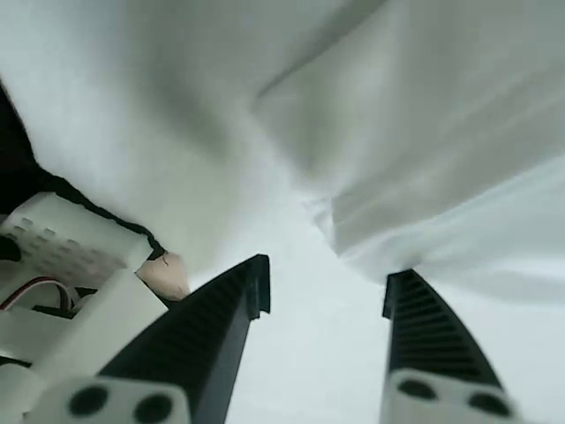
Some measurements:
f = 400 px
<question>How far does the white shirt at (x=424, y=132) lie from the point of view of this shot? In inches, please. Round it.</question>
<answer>around 5 in</answer>
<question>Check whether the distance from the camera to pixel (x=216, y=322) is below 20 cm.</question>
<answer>yes</answer>
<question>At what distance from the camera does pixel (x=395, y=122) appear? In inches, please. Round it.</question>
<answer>around 5 in</answer>
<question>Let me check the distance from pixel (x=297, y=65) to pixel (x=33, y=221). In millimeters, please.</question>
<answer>around 128 mm</answer>
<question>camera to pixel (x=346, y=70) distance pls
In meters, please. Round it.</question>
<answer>around 0.11 m</answer>
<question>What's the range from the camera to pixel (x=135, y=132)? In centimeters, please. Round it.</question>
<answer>around 15 cm</answer>
